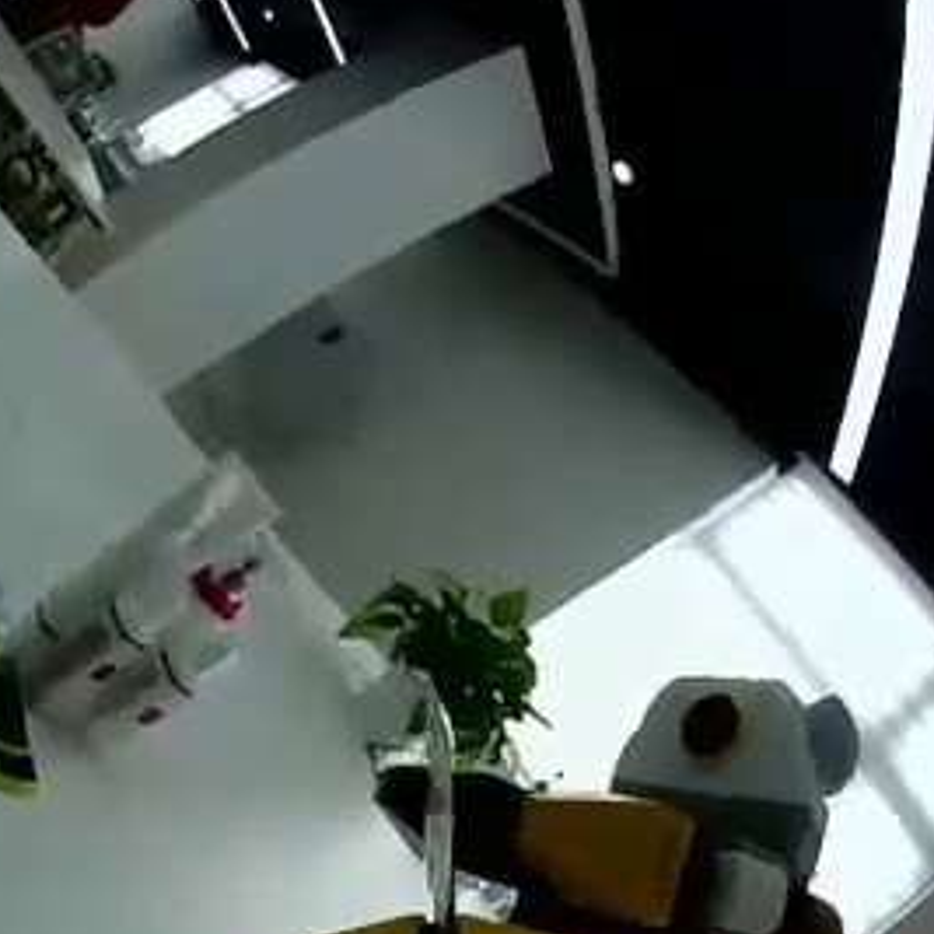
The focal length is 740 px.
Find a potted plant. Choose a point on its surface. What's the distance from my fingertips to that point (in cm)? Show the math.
Where the fingertips would meet: pixel (415, 866), depth ≈ 12.4 cm
Potted plant: pixel (446, 631), depth ≈ 129.8 cm
Forward = object depth - fingertip depth = 129.8 - 12.4 = 117.4 cm
Right of the fingertips ≈ 3.0 cm
Down from the fingertips ≈ 3.6 cm
Total distance = √(forward² + right² + down²) = √(117.4² + 3.0² + 3.6²) = 117.5 cm
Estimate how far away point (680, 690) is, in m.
0.26
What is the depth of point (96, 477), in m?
0.71
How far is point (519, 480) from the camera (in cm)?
312.9
